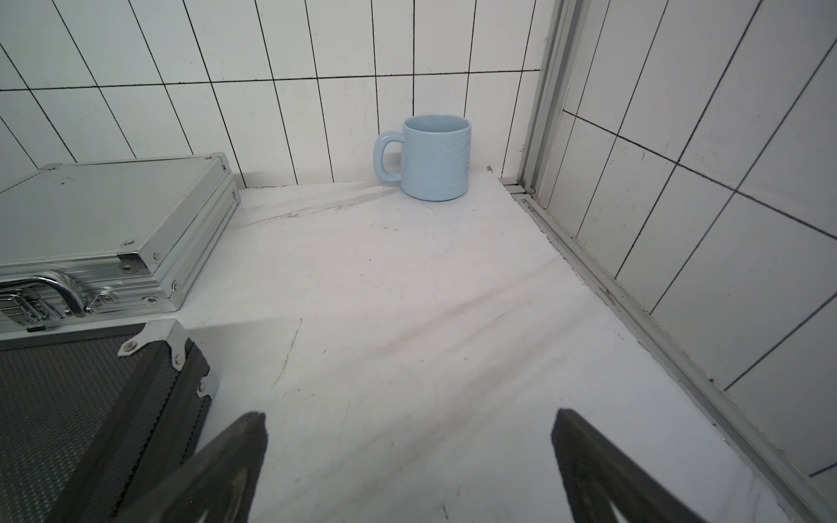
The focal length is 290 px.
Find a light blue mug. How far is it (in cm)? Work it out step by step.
Pixel: (437, 155)
Edges: (372, 153), (469, 160)
Apparent size = √((469 - 372)² + (160 - 153)²) = 97 px
Actual size ≈ 13.0 cm
Depth = focal length × actual size / apparent size = 290 × 13.0 / 97 = 38.9 cm
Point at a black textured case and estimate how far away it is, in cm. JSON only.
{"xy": [67, 399], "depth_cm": 13.6}
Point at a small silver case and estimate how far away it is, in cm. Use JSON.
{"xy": [104, 213], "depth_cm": 26.7}
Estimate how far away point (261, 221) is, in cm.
38.2
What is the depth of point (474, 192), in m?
0.43
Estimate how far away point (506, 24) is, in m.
0.38
